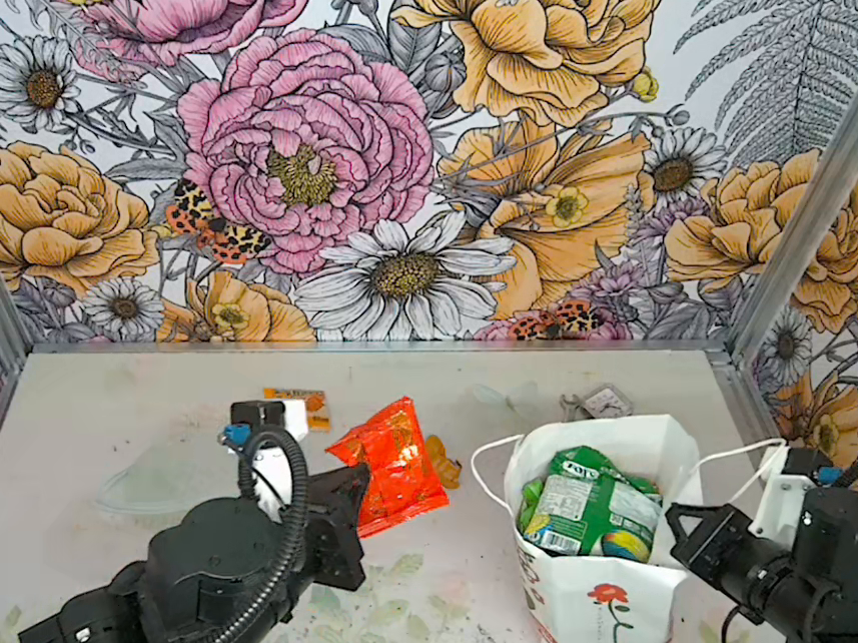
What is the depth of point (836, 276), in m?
1.056
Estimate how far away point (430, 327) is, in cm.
125.2
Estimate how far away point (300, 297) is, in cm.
119.5
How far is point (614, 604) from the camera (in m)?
0.764
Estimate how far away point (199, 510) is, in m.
0.444
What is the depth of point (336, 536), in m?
0.519
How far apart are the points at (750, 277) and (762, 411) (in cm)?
21.5
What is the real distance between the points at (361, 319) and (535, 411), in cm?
31.0
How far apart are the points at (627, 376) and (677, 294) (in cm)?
15.1
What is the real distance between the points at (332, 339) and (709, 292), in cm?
60.7
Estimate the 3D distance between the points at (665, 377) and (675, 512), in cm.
53.7
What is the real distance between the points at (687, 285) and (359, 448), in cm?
81.9
